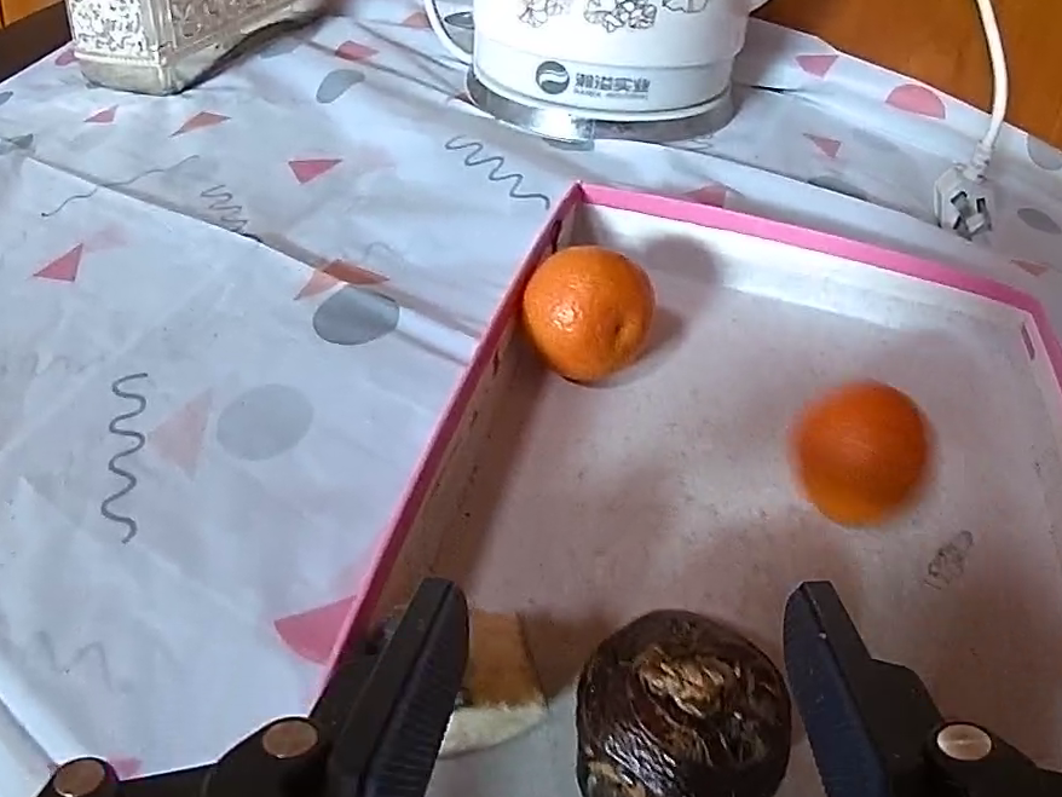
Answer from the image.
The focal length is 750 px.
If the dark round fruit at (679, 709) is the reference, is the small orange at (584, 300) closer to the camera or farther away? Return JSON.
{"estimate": "farther"}
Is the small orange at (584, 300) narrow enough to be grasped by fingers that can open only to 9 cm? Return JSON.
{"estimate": true}
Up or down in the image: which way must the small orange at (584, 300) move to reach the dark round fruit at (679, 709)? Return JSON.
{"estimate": "down"}
